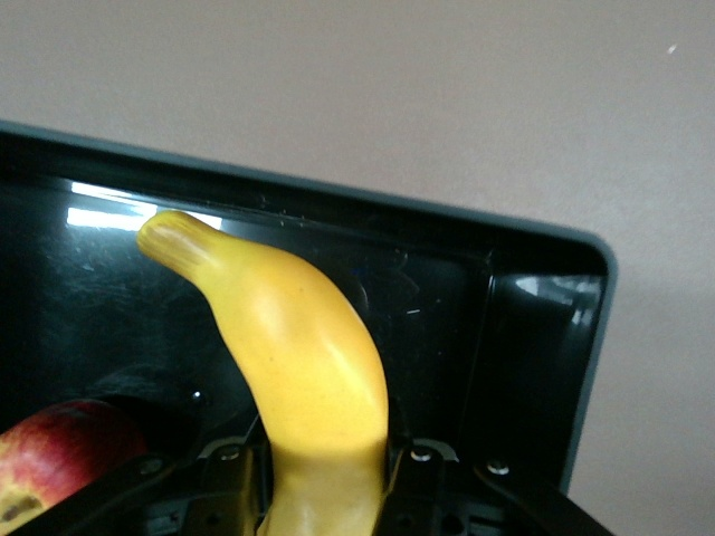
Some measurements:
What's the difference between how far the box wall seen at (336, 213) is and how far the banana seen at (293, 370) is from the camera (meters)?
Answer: 0.089
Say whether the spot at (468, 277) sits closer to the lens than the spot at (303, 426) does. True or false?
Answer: False.
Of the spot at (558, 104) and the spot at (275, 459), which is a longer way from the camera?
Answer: spot at (558, 104)
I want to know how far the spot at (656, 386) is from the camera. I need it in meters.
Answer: 0.245
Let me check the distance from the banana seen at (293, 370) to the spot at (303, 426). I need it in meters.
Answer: 0.016
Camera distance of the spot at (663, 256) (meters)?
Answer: 0.241
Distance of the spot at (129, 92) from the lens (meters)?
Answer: 0.239
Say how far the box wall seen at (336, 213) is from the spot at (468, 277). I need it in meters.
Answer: 0.084
